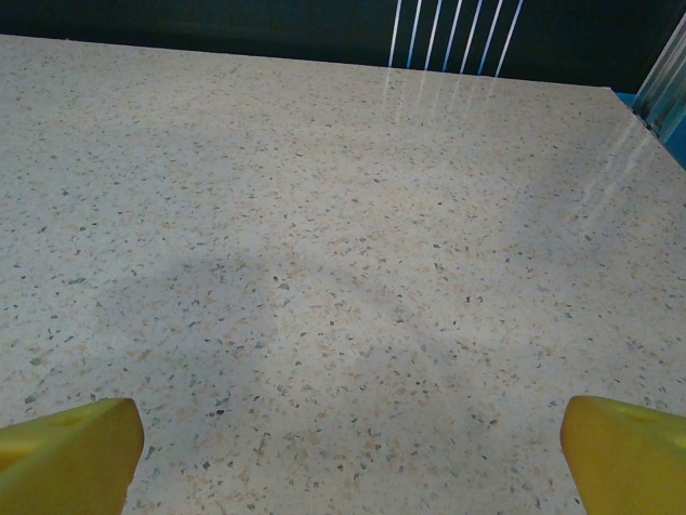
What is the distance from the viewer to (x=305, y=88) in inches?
14.50

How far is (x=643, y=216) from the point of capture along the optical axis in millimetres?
283

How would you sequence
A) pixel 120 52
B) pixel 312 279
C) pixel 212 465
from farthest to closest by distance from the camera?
pixel 120 52 → pixel 312 279 → pixel 212 465

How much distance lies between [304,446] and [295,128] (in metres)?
0.235

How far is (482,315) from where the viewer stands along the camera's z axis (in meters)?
0.214

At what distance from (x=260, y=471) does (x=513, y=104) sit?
366 millimetres

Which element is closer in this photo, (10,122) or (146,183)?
(146,183)

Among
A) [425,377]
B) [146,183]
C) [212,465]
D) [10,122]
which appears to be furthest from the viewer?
[10,122]

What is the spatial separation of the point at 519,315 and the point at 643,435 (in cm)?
15.1

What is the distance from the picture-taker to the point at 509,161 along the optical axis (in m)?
0.316

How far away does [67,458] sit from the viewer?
7.1 centimetres

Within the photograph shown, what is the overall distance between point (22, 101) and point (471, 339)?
360 mm

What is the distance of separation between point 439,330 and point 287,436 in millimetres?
87

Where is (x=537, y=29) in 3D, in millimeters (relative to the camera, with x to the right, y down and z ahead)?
(193, -226, 418)

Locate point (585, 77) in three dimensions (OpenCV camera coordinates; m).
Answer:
(0.260, -0.193, 0.450)

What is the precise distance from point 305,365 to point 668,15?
0.483 meters

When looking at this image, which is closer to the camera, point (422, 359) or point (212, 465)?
point (212, 465)

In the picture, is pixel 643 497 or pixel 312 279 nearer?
pixel 643 497

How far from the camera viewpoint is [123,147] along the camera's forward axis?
0.287 metres

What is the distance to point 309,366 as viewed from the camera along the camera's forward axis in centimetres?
18.6

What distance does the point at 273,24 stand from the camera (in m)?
0.420

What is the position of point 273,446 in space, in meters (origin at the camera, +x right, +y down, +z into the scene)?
(-0.027, 0.073, 0.162)

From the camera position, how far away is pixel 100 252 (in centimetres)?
22.2
